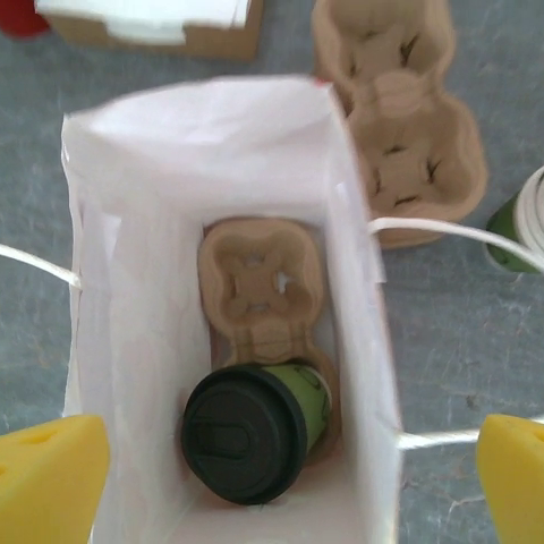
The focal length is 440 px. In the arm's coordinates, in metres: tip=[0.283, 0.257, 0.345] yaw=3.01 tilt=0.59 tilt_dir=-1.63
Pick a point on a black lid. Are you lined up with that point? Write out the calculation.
Black lid: at (245, 430)
Spot straight below the gripper: (309, 353)
Error right in the image ≈ -0.039 m
Error up in the image ≈ -0.041 m
Image right, in the arm's axes = (cos(yaw), sin(yaw)) = (cos(3.01), sin(3.01)) = (-0.991, 0.131)
Image up, in the arm's axes = (-sin(yaw), cos(yaw)) = (-0.131, -0.991)
Move = error right × image right + error up × image up = -0.039 × (-0.991, 0.131) + (-0.041) × (-0.131, -0.991) = (0.044, 0.036) m
Target = tip + move = (0.283, 0.257) + (0.044, 0.036) = (0.327, 0.293) m
Length of the move = √(0.044² + 0.036²) = 0.057 m
Lined up (within 0.02 m)? 0.057 ≥ 0.02, so no
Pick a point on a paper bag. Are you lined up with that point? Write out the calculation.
Paper bag: at (169, 161)
Spot straight below the gripper: (309, 353)
Error right in the image ≈ -0.072 m
Error up in the image ≈ 0.110 m
Image right, in the arm's axes = (cos(yaw), sin(yaw)) = (cos(3.01), sin(3.01)) = (-0.991, 0.131)
Image up, in the arm's axes = (-sin(yaw), cos(yaw)) = (-0.131, -0.991)
Move = error right × image right + error up × image up = -0.072 × (-0.991, 0.131) + 0.110 × (-0.131, -0.991) = (0.057, -0.118) m
Target = tip + move = (0.283, 0.257) + (0.057, -0.118) = (0.340, 0.139) m
Length of the move = √(0.057² + (-0.118)²) = 0.131 m
Lined up (within 0.02 m)? 0.131 ≥ 0.02, so no
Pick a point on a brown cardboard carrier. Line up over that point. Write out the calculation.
Brown cardboard carrier: at (385, 51)
Spot straight below the gripper: (309, 353)
Error right in the image ≈ 0.069 m
Error up in the image ≈ 0.262 m
Image right, in the arm's axes = (cos(yaw), sin(yaw)) = (cos(3.01), sin(3.01)) = (-0.991, 0.131)
Image up, in the arm's axes = (-sin(yaw), cos(yaw)) = (-0.131, -0.991)
Move = error right × image right + error up × image up = 0.069 × (-0.991, 0.131) + 0.262 × (-0.131, -0.991) = (-0.103, -0.251) m
Target = tip + move = (0.283, 0.257) + (-0.103, -0.251) = (0.180, 0.006) m
Length of the move = √((-0.103)² + (-0.251)²) = 0.271 m
Lined up before moving (within 0.02 m)? 0.271 ≥ 0.02, so no
